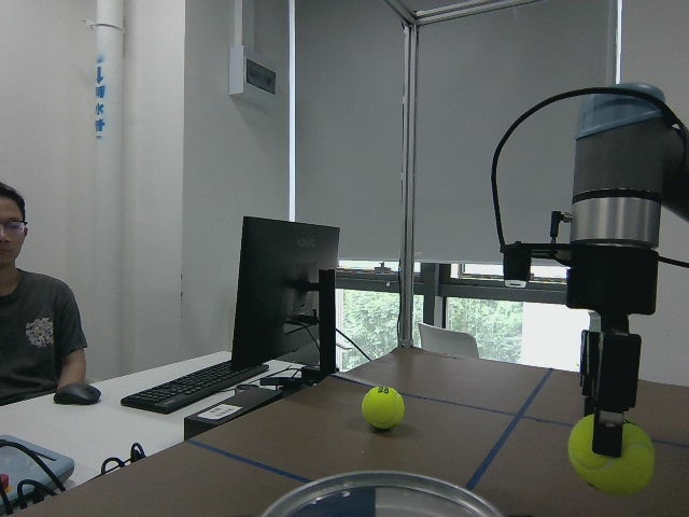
For a 4 cm opening, is the tennis ball near x=381, y=404 narrow enough? Reply YES or NO. NO.
distance from camera to the tennis ball near x=381, y=404? 78.5 cm.
How far away does the dark T-shirt near x=41, y=331 sit from the point where this was shot? 158.2 cm.
